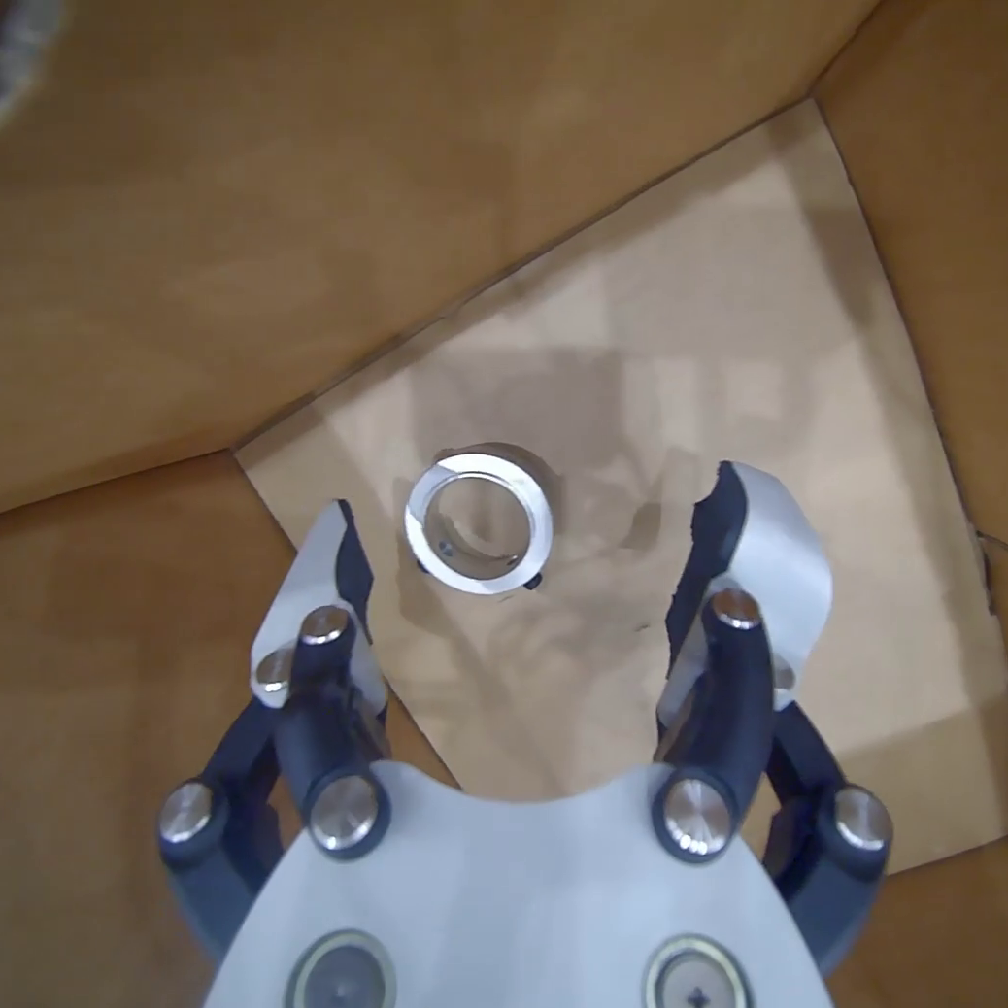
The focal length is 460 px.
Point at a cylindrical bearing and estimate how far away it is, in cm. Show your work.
Position in the image: (445, 554)
Edge pixels: (404, 520), (554, 520)
Size in the image = 554 - 404 = 150 px
Real size: about 4.8 cm
Depth = focal length * real size / size in the image = 460 * 4.8 / 150 = 14.7 cm
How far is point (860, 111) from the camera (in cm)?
10.2
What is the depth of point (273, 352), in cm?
10.1
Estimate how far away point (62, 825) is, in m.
0.085
